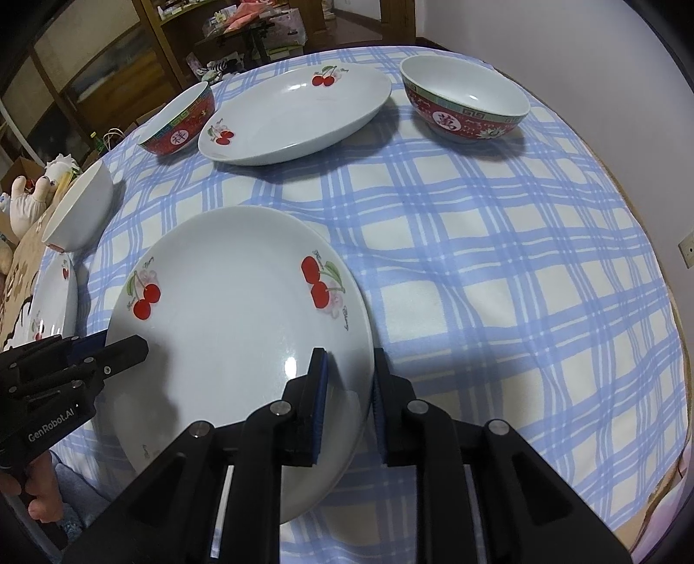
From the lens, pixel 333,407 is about 10.9 centimeters away.
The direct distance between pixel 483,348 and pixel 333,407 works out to 7.7 centimeters.
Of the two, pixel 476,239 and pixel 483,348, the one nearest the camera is pixel 483,348.
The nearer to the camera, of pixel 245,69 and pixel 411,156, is pixel 411,156.
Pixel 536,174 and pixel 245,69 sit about 154.8 centimeters from each other.
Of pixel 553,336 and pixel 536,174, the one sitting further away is pixel 536,174.
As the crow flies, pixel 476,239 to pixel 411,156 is 8.5 centimeters.
